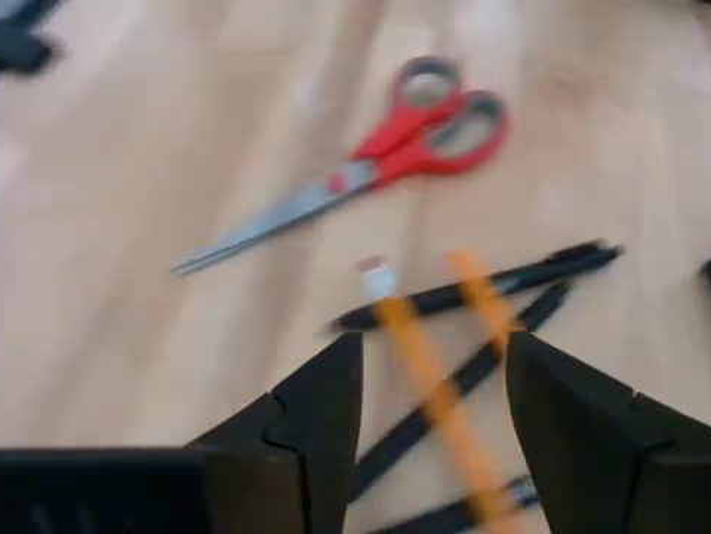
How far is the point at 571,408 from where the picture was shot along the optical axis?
0.238ft

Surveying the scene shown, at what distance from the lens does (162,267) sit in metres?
0.206

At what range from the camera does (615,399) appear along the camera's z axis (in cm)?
6.9

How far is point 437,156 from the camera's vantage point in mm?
241

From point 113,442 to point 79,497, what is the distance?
15.3 cm

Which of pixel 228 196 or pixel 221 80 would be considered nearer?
pixel 228 196

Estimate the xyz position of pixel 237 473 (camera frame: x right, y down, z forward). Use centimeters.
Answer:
(-1.0, 1.8, 4.1)

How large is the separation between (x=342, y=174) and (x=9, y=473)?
20.3 cm

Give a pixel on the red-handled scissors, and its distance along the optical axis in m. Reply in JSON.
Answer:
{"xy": [371, 156], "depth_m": 0.235}

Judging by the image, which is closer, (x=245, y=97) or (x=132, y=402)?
(x=132, y=402)

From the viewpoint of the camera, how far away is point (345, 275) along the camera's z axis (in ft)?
0.688

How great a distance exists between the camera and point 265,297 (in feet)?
0.662

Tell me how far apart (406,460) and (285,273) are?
9.0 centimetres

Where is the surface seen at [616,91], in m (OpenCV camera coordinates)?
(0.165, -0.111, 0.291)

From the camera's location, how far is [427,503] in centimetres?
16.6

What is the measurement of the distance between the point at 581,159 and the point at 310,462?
0.821 feet

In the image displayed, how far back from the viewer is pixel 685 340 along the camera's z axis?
205mm
